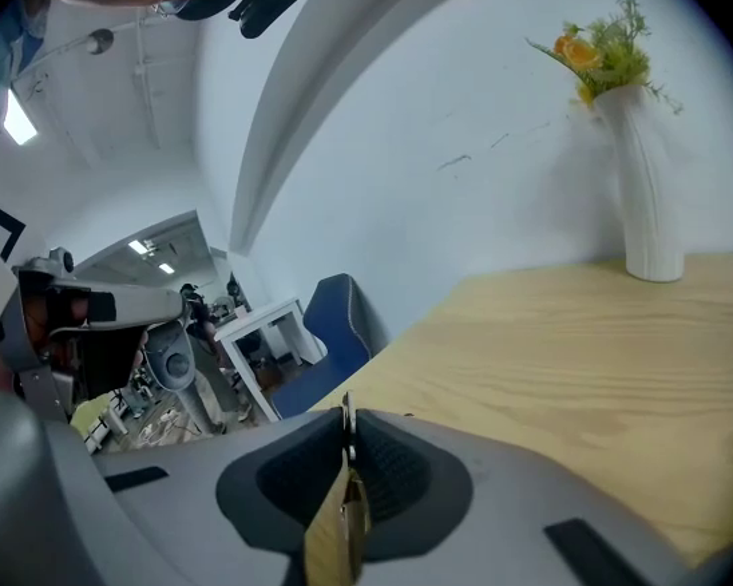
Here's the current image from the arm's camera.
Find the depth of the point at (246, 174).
Somewhere near 911 millimetres.
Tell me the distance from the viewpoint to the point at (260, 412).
Roughly 1755 millimetres from the viewpoint.
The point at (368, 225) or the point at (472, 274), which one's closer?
It's the point at (472, 274).
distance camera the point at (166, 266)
It's roughly 4040 millimetres from the lens.
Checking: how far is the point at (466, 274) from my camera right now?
Depth: 489 millimetres.
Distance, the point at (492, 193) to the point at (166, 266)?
Around 6796 millimetres.
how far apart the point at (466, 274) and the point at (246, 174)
I get 1154 millimetres.
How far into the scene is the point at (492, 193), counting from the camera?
Somewhere near 370 millimetres.
